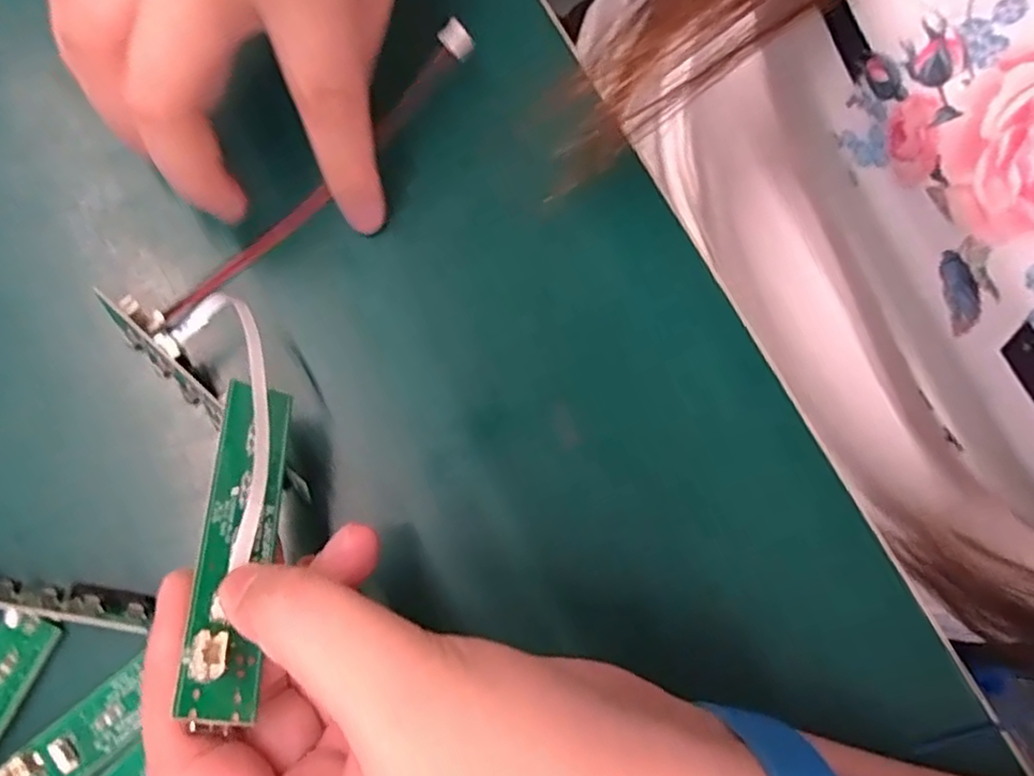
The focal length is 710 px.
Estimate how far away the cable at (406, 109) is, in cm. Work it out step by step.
Edges: (467, 30), (168, 332)
Actual size ≈ 13.1 cm
Size in pixels = √((467 - 168)² + (332 - 30)²) = 425 px
Depth = focal length × actual size / size in pixels = 710 × 13.1 / 425 = 21.9 cm
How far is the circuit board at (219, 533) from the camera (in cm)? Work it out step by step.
Edges: (269, 392), (217, 725)
Actual size ≈ 7.9 cm
Size in pixels = √((269 - 217)² + (725 - 392)²) = 337 px
Depth = focal length × actual size / size in pixels = 710 × 7.9 / 337 = 16.6 cm
